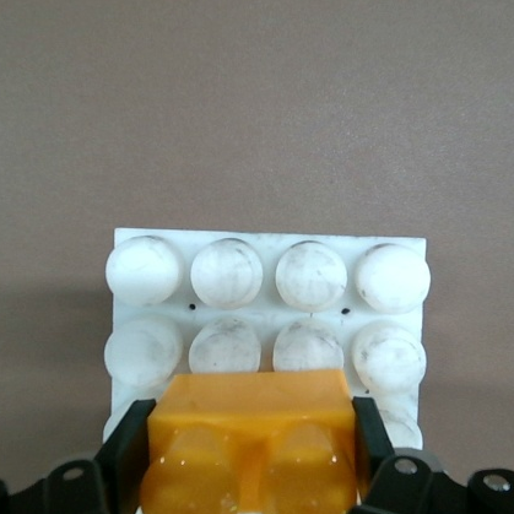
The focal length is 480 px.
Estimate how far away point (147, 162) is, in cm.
19.7
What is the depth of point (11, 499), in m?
0.110
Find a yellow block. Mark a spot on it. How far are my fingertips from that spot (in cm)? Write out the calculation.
Where the fingertips would meet: pixel (254, 419), depth ≈ 16.4 cm
Yellow block: pixel (241, 442), depth ≈ 12.8 cm
Ahead = object depth - fingertip depth = 12.8 - 16.4 = -3.6 cm
Right of the fingertips ≈ -0.1 cm
Down from the fingertips ≈ -0.8 cm
Distance = √(ahead² + right² + down²) = √((-3.6)² + (-0.1)² + (-0.8)²) = 3.7 cm
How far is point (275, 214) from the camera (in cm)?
19.9
